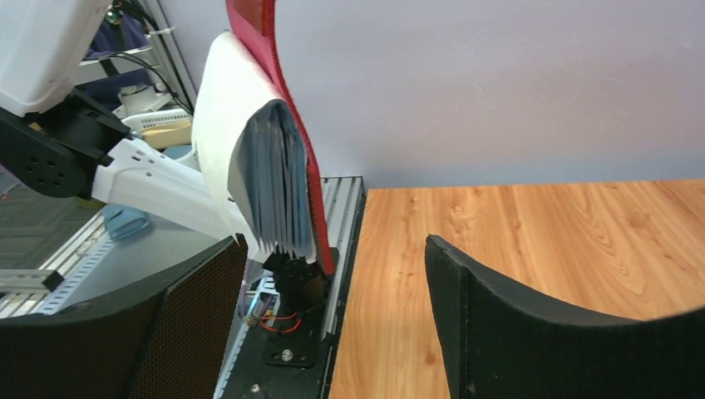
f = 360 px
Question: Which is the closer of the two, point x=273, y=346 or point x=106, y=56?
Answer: point x=273, y=346

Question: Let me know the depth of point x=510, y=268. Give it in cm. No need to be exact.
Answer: 51

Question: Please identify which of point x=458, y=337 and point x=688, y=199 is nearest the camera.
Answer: point x=458, y=337

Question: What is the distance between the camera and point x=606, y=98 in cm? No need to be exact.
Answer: 57

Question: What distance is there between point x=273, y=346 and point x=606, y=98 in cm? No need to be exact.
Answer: 63

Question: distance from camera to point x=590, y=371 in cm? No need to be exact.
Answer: 5

